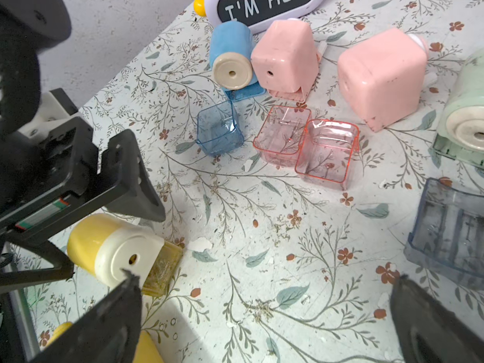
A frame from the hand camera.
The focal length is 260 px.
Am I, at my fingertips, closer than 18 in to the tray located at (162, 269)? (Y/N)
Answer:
Y.
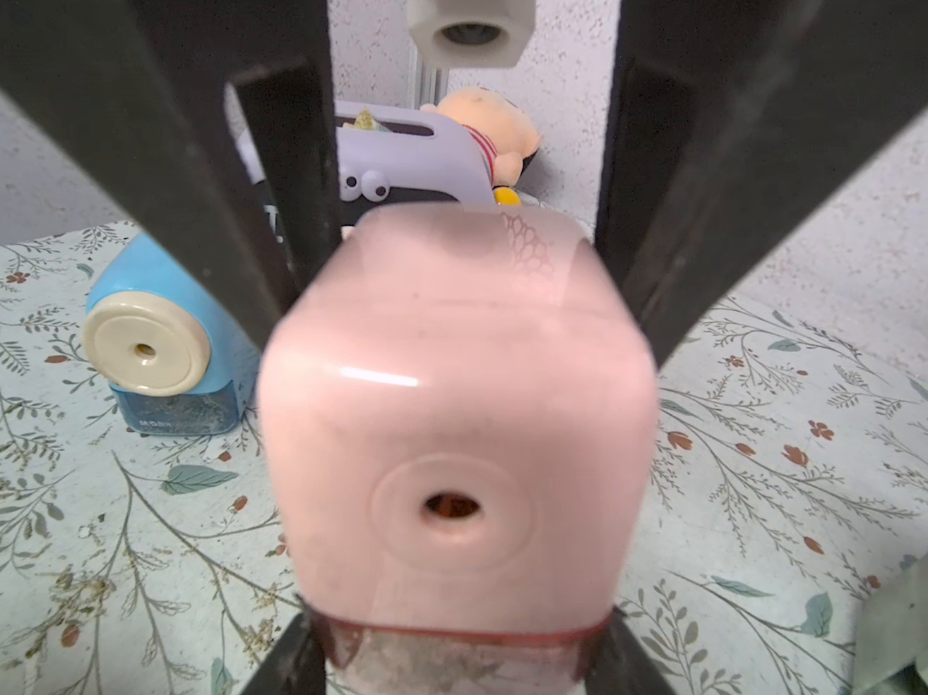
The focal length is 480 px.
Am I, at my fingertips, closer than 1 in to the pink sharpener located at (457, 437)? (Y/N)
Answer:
N.
